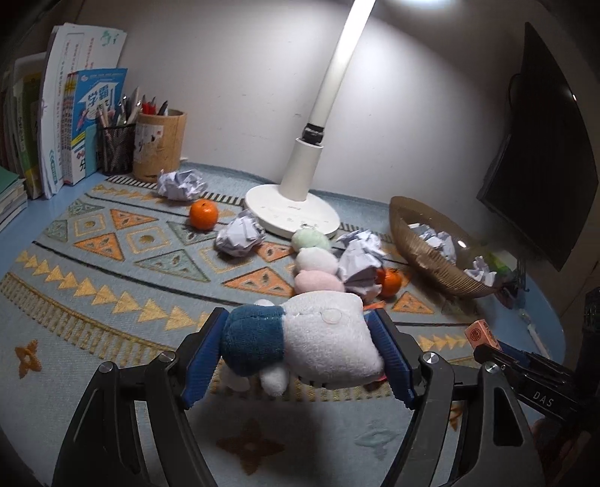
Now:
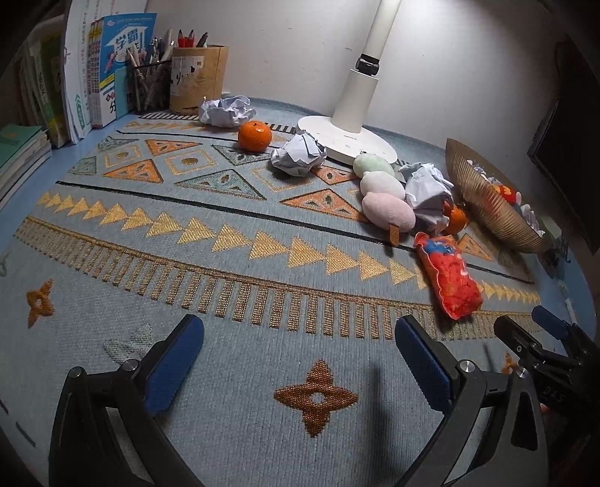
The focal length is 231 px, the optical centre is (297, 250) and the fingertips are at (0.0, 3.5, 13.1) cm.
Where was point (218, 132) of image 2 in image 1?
[173, 206]
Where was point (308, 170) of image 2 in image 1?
[248, 250]
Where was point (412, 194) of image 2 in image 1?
[343, 268]
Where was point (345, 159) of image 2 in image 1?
[285, 233]
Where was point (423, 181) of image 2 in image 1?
[354, 254]
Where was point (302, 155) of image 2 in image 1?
[241, 239]
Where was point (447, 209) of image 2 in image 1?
[381, 275]
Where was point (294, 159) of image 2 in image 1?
[234, 243]
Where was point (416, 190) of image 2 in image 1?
[347, 264]
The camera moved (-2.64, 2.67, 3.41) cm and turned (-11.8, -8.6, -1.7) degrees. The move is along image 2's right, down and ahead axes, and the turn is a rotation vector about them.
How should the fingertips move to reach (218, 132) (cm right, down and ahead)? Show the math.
Match in image 1: (173, 206)
Lens distortion: too large to triangulate
Depth by eye ≈ 26.5 cm
Right of the camera ≈ -10.4 cm
Down from the camera ≈ -15.7 cm
From the fingertips = (right, down, depth) − fingertips = (-10.4, -15.7, 26.5) − (0.0, 3.5, 13.1) = (-10.4, -19.2, 13.4) cm
Between the fingers? no
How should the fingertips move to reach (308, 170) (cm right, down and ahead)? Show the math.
Match in image 1: (248, 250)
Lens distortion: too large to triangulate
Depth by eye ≈ 21.9 cm
Right of the camera ≈ 1.1 cm
Down from the camera ≈ -7.9 cm
From the fingertips = (right, down, depth) − fingertips = (1.1, -7.9, 21.9) − (0.0, 3.5, 13.1) = (1.1, -11.4, 8.8) cm
Between the fingers? no
